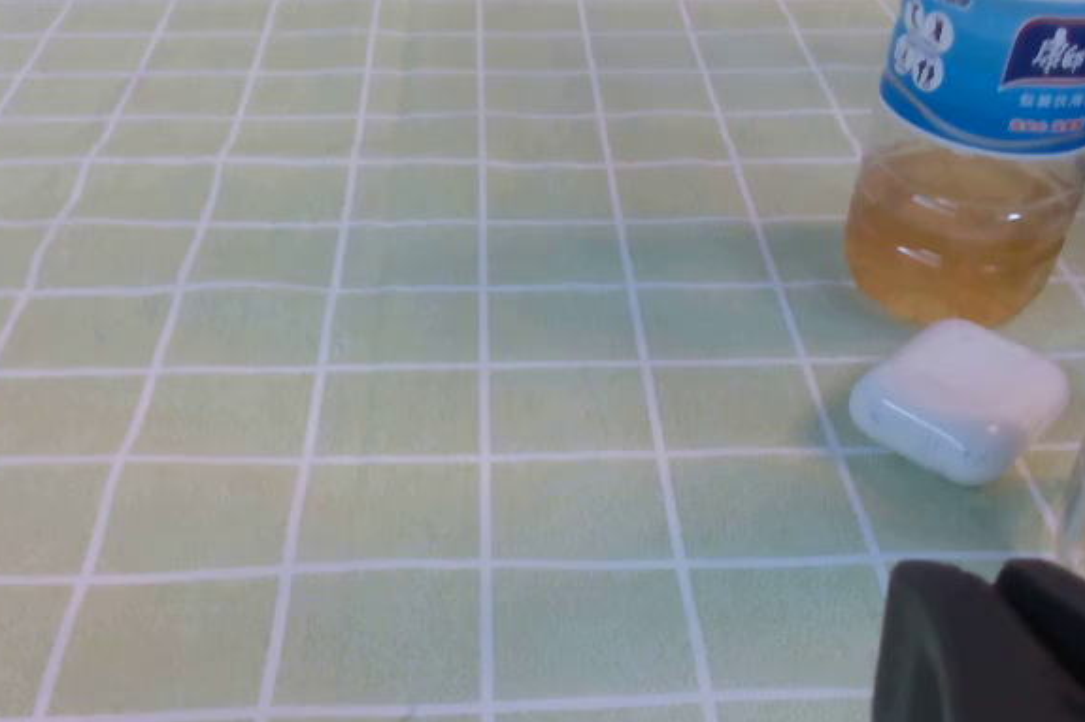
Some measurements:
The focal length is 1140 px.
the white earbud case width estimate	1.7 inches
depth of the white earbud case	11.8 inches
